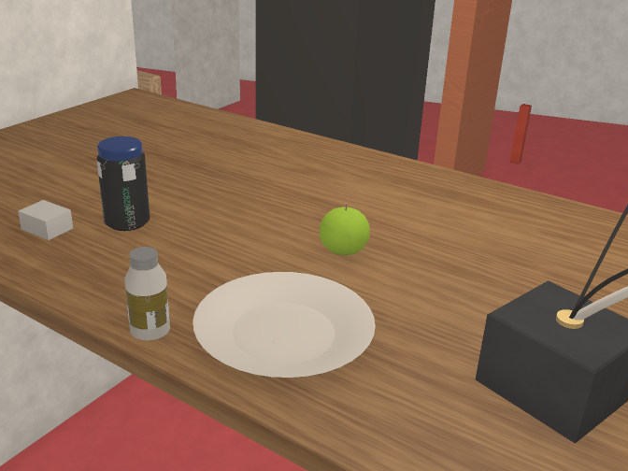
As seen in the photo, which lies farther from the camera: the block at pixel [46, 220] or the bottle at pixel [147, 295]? The block.
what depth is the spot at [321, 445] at 66.5 centimeters.
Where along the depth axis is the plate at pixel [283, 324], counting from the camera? It's roughly 82.6 centimeters from the lens.
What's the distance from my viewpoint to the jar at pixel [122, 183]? Somewhere near 98.0 centimeters.
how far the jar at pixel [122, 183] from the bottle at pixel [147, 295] Somewhere around 26.8 centimeters.
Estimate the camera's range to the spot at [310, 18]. Somewhere near 233.8 centimeters.
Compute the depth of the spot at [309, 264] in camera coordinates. 95.6 centimeters or so.
